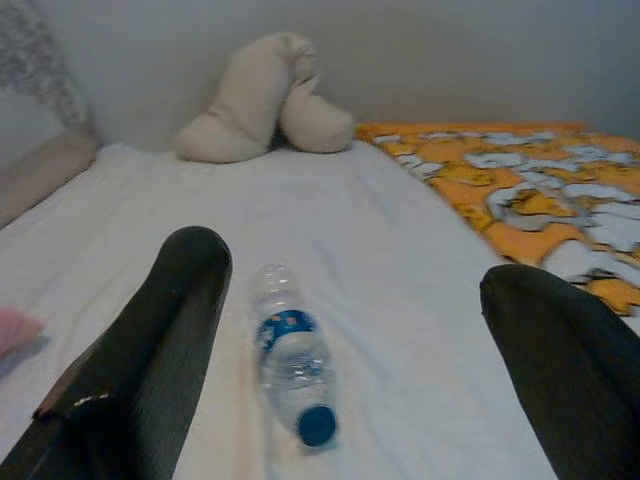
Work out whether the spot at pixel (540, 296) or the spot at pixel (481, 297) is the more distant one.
the spot at pixel (481, 297)
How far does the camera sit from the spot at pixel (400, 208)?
0.737 m
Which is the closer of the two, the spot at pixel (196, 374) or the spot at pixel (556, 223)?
the spot at pixel (196, 374)
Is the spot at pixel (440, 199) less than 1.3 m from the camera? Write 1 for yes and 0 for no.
1
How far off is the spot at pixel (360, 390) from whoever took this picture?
0.362 m
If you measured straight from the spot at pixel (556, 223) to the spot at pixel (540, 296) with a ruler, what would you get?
0.659 m
